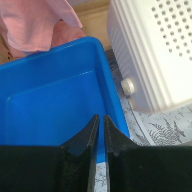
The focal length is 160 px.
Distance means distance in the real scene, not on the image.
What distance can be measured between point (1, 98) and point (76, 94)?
0.247 m

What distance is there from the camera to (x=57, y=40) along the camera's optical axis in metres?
0.561

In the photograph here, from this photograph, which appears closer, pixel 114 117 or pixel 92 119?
pixel 92 119

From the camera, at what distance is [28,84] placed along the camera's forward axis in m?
0.511

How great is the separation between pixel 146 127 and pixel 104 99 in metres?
0.137

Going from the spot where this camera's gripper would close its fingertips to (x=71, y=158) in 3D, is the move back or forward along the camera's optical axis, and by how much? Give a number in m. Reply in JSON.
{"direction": "back", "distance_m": 0.106}

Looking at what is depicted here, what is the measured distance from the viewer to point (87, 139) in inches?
3.46

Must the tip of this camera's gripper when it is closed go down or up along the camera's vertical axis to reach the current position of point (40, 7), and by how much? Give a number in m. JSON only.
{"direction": "up", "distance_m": 0.175}

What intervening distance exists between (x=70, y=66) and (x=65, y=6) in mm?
260

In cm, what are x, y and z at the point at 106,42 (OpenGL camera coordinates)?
(3.7, 18.8, -54.5)

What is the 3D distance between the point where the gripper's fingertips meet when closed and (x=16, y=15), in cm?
23.8

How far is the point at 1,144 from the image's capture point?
466 millimetres

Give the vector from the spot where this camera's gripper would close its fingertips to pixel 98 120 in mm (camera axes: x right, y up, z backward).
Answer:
(-2, -1, 14)

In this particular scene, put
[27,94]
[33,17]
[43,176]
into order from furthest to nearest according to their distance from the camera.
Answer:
1. [27,94]
2. [33,17]
3. [43,176]

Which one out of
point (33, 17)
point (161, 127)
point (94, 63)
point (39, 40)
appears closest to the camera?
point (33, 17)

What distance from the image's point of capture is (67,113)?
48.0 cm

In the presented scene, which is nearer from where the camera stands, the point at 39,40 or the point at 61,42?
the point at 39,40

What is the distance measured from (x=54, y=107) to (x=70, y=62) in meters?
0.148

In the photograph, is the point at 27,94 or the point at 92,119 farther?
the point at 27,94

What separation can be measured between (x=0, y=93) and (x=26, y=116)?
0.365 ft

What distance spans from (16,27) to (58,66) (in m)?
0.197

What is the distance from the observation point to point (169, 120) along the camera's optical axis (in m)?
0.413

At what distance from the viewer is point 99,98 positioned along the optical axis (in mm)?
474

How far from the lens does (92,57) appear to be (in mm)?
451

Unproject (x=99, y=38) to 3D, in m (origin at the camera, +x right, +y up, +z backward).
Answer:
(0.011, 0.206, -0.557)

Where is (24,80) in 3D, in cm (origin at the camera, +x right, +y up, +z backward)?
(-22.0, 4.8, -49.4)

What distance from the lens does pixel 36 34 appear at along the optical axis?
310mm
